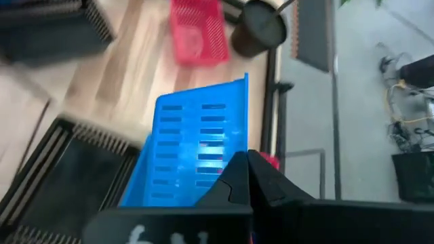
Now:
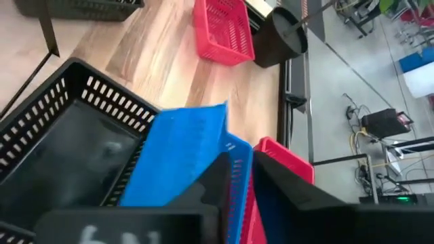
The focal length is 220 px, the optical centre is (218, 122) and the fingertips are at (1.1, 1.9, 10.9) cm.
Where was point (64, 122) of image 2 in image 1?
[65, 156]
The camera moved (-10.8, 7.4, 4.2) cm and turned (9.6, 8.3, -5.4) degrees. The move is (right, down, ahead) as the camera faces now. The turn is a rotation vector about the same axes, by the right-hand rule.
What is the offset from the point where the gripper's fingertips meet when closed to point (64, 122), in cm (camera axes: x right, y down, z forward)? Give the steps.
Same point in image 1: (65, 156)
Lens distortion: small
Corrected for the turn = (65, 156) rotated by (-9.6, -8.3, 5.4) degrees = (-1, 183)
Parallax in x = -1 - 64 = -65 px
Pixels from centre = -1 - 218 = -219 px
Depth = (focal length * move right - pixels from centre * move ahead) / parallax = (220 * (-10.8) - (-219) * 4.2) / (-65) = (-2376 - (-919.8)) / (-65) = -1456.2 / (-65) = 22.4 cm
Right of the camera ~ -15.9 cm
Down from the camera ~ -0.1 cm
Offset = (right, down, depth) - fingertips = (-15.9, -0.1, 22.4) - (1.1, 1.9, 10.9) = (-17.0, -2.0, 11.5) cm
Between the fingers? no
